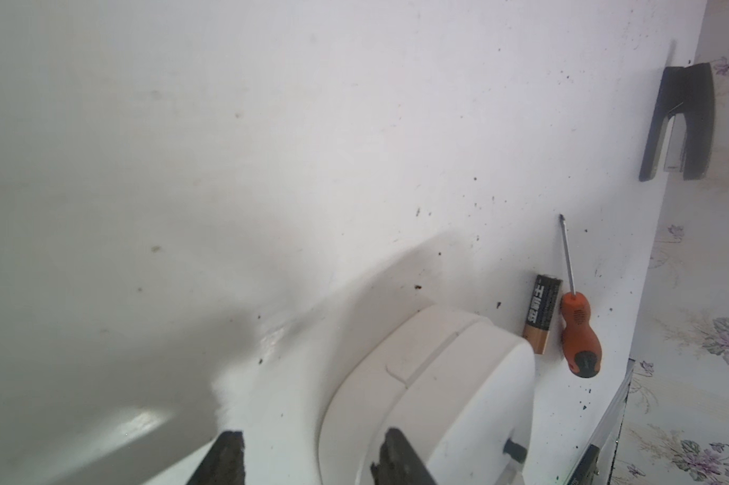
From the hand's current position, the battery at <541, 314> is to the right.
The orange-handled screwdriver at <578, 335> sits twenty-nine centimetres from the gripper's fingertips.
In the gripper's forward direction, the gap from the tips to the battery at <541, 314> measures thirteen centimetres.
